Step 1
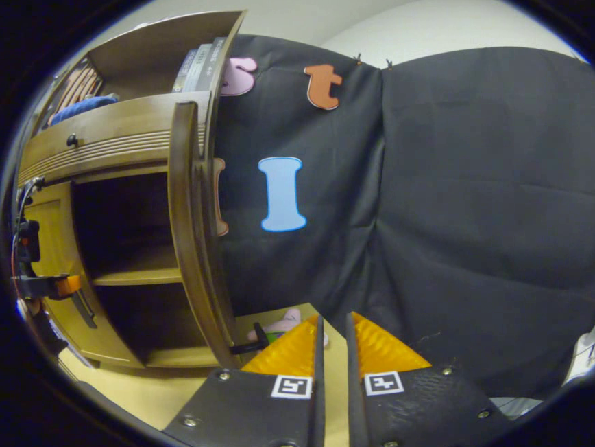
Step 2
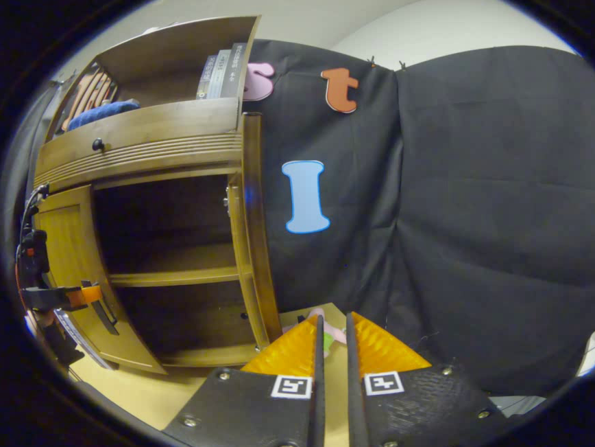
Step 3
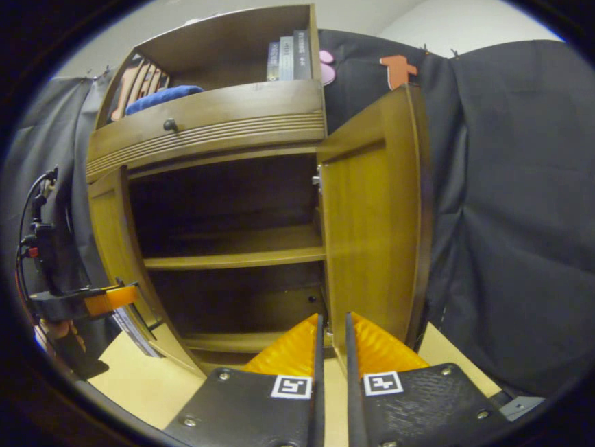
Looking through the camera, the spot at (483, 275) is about 27.7 inches away.
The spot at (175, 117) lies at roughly 12.5 inches from the camera.
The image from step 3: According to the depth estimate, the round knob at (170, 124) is 12.0 inches from the camera.
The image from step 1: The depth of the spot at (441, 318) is 26.1 inches.
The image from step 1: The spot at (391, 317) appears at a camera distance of 39.2 inches.
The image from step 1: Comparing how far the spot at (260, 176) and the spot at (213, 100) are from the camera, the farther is the spot at (260, 176).
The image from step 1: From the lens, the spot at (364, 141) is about 34.0 inches away.
